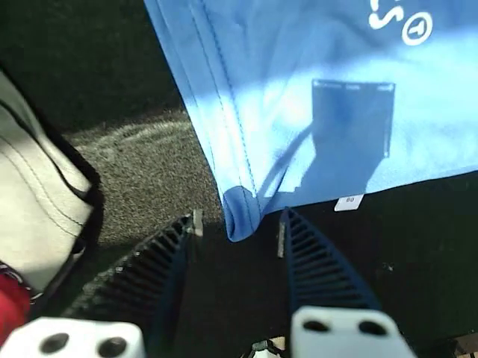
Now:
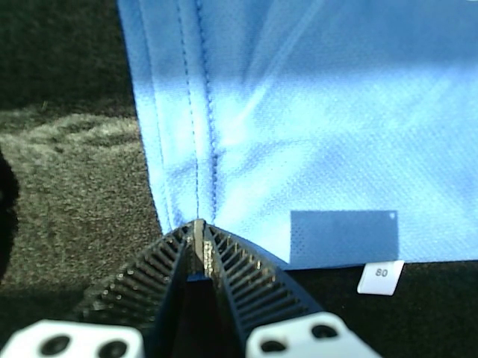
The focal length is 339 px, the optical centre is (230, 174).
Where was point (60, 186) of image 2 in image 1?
[126, 171]
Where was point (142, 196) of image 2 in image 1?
[179, 168]
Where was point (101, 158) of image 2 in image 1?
[149, 150]
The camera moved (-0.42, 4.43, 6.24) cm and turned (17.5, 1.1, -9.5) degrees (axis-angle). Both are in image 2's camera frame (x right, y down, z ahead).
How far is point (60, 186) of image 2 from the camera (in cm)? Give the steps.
Match in image 1: (126, 171)
Lens distortion: small
Without the rotation = (126, 171) rotated by (-17.5, -1.1, 9.5) degrees = (108, 258)
Parallax in y = 258 - 186 = 72 px
Pixels from centre = 258 - 174 = 84 px
Depth = (focal length * move down - pixels from centre * move ahead) / parallax = (339 * 4.43 - 84 * 6.24) / 72 = (1501.77 - 524.16) / 72 = 977.61 / 72 = 13.6 cm
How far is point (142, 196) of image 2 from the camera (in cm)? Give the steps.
Match in image 1: (179, 168)
Lens distortion: small
Without the rotation = (179, 168) rotated by (-17.5, -1.1, 9.5) degrees = (163, 264)
Parallax in y = 264 - 196 = 68 px
Pixels from centre = 264 - 174 = 90 px
Depth = (focal length * move down - pixels from centre * move ahead) / parallax = (339 * 4.43 - 90 * 6.24) / 68 = (1501.77 - 561.6) / 68 = 940.17 / 68 = 13.8 cm
